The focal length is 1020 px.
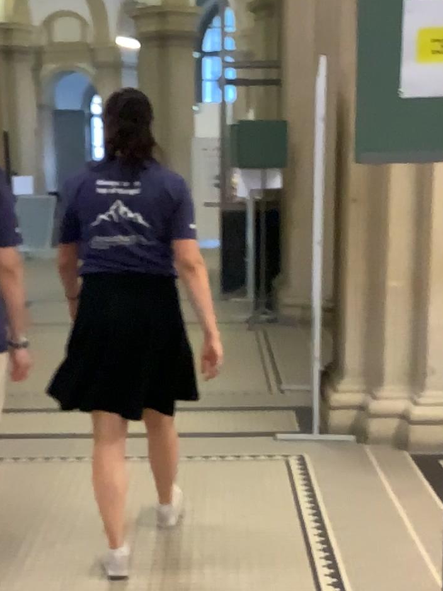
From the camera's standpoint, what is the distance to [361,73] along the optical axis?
2.41m

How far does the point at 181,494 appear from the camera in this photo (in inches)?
174

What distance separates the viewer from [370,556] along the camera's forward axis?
12.0 feet

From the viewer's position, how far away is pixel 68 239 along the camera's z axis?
11.6ft

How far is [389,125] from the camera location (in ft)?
7.80

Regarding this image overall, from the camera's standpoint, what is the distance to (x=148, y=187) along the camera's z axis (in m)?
3.48
